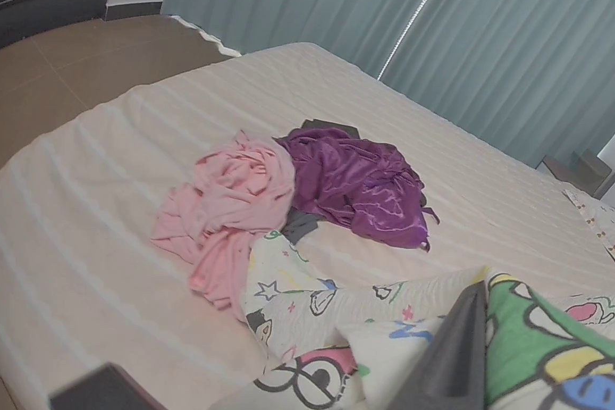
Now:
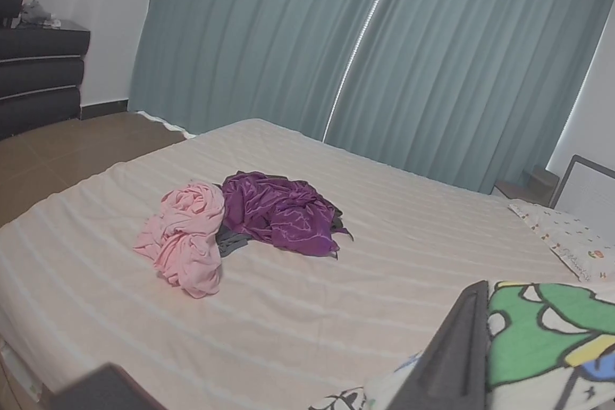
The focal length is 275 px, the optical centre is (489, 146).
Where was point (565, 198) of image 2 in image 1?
[614, 192]
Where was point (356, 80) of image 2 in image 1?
[427, 20]
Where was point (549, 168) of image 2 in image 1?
[601, 156]
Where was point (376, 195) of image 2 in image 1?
[446, 160]
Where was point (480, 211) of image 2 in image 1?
[540, 193]
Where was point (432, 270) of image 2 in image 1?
[520, 269]
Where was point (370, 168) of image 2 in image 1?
[433, 123]
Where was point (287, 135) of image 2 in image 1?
[345, 69]
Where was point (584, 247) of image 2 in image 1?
out of view
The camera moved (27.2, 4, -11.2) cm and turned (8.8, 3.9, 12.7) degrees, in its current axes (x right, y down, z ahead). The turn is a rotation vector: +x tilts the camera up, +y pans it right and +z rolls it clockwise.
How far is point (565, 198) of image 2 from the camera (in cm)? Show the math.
Same point in image 1: (614, 192)
Lens distortion: too large to triangulate
Depth by eye ≈ 184.2 cm
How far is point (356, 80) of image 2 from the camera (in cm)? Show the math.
Same point in image 1: (427, 20)
Lens distortion: too large to triangulate
Depth by eye ≈ 162.5 cm
